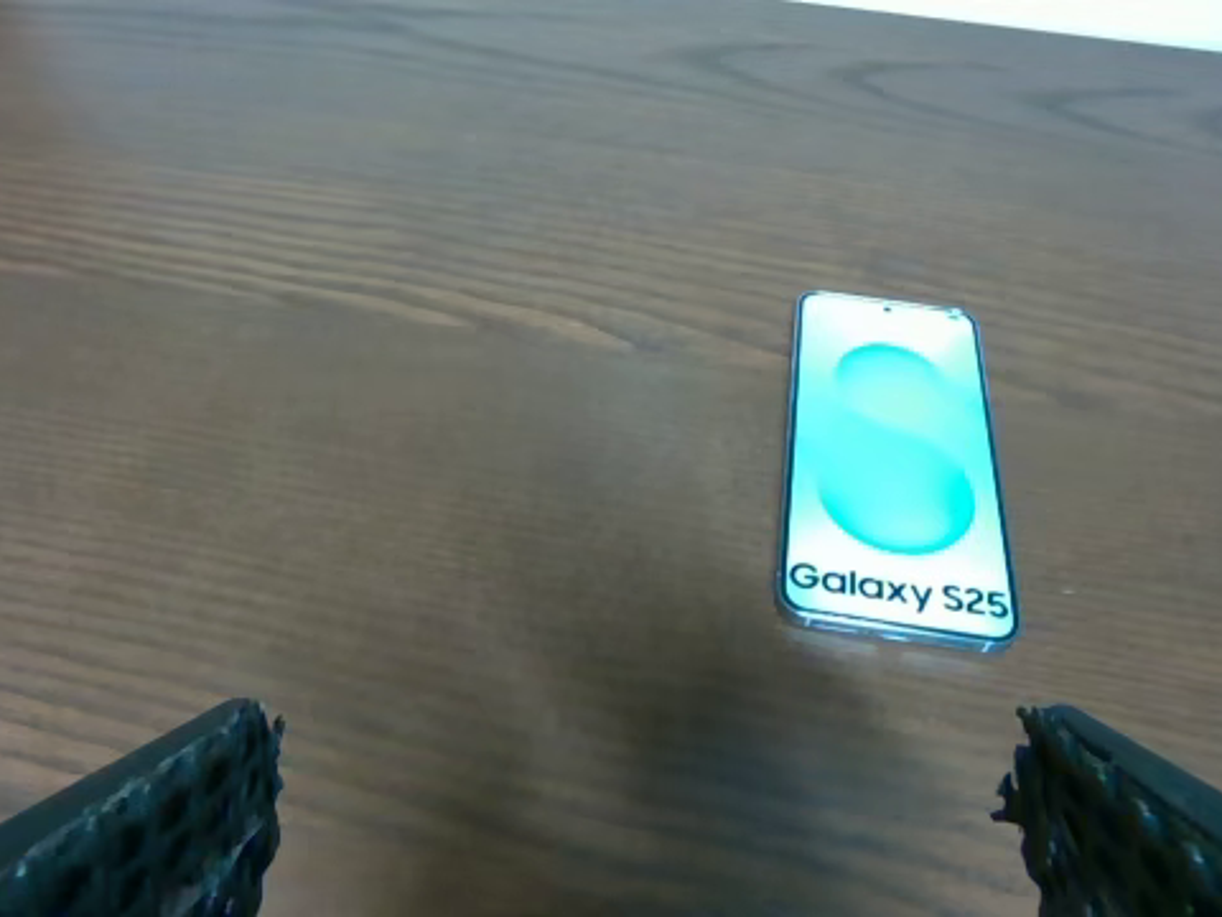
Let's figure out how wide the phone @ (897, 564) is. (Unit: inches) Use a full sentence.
In reality, the phone @ (897, 564) is 2.7 in wide.

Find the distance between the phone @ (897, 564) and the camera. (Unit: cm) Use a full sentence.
The phone @ (897, 564) appears at a camera distance of 24.6 cm.

